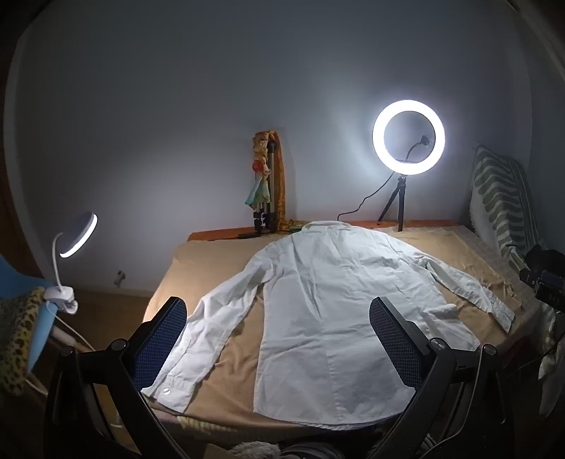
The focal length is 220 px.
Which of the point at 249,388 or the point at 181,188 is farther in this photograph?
the point at 181,188

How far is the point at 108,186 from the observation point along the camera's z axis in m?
0.641

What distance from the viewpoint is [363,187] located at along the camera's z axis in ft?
2.355

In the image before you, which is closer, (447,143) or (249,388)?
(249,388)

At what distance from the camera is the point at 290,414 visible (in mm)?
239

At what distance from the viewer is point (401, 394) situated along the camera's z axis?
0.237 meters

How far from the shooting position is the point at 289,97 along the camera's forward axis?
560mm

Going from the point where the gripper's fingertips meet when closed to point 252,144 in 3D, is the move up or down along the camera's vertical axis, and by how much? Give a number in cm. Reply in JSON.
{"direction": "up", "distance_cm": 31.5}

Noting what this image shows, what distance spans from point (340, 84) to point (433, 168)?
49.7 centimetres

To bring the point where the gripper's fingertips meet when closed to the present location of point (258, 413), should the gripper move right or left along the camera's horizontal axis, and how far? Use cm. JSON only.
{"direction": "left", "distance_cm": 3.1}

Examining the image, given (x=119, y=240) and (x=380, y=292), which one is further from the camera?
(x=119, y=240)

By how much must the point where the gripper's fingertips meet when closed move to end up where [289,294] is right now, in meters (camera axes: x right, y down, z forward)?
(0.021, 0.088, 0.314)

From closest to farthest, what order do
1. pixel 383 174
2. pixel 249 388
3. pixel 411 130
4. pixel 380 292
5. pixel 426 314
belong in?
pixel 249 388 → pixel 426 314 → pixel 380 292 → pixel 411 130 → pixel 383 174

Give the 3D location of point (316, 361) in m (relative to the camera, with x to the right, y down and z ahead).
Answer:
(0.062, 0.208, 0.318)

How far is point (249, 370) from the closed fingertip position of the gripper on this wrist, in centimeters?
26.6

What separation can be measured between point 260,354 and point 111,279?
38.76 inches

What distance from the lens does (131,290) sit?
89.9cm

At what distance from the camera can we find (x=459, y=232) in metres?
0.675

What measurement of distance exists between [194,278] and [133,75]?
2.329ft

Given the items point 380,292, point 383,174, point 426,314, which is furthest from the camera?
point 383,174

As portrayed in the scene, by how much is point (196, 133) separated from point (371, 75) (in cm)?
59.6

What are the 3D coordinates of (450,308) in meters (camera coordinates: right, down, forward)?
(0.378, 0.161, 0.354)

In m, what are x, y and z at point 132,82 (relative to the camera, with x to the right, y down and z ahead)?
(-0.495, -0.519, 0.470)

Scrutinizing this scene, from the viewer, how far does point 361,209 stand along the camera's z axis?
0.762 meters

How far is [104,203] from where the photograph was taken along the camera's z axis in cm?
67.2

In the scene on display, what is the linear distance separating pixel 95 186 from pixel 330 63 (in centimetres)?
96.5

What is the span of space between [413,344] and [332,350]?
311 mm
